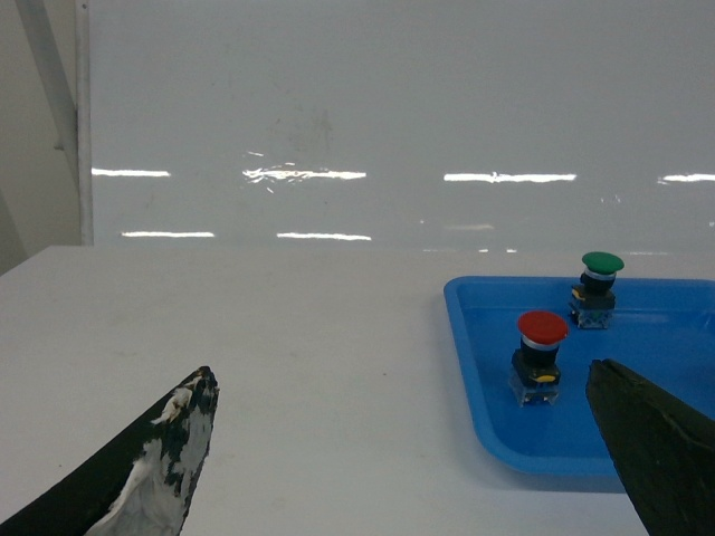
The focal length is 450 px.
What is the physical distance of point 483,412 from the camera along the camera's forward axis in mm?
334

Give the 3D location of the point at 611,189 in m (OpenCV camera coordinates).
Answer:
(0.357, -0.134, 0.650)

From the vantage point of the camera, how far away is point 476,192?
654 millimetres

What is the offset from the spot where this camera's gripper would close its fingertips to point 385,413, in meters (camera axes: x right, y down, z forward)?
(0.007, 0.091, 0.279)

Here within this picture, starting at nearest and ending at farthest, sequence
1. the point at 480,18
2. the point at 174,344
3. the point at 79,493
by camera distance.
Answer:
the point at 79,493
the point at 174,344
the point at 480,18

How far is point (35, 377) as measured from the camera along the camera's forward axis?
0.42m

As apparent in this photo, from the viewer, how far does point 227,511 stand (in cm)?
30.7

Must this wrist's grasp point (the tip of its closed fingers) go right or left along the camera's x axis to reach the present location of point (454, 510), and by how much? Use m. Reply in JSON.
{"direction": "right", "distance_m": 0.050}

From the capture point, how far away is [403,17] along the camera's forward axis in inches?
24.04

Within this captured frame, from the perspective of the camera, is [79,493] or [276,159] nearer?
[79,493]

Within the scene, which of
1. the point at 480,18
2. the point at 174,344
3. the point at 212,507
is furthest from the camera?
the point at 480,18

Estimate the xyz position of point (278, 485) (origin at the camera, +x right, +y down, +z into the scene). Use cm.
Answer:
(-6.4, 14.9, 32.5)

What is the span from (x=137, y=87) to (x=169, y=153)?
10.1cm

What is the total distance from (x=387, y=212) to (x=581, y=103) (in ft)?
1.03

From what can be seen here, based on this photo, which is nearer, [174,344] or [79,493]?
[79,493]

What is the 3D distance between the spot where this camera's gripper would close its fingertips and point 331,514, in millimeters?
249

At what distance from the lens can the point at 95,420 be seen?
14.84 inches

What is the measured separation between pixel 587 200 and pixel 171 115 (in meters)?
0.62

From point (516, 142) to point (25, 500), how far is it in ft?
2.17

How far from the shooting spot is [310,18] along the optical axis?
24.28 inches

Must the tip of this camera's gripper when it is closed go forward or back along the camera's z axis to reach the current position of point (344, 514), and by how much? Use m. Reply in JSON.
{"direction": "forward", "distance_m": 0.205}

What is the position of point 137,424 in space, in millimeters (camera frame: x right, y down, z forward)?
(-40, 25, 77)

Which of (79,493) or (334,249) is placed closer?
(79,493)

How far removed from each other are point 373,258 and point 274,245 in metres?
0.15

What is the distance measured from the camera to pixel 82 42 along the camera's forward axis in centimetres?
63.0

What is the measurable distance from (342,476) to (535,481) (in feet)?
0.46

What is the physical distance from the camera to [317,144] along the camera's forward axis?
651mm
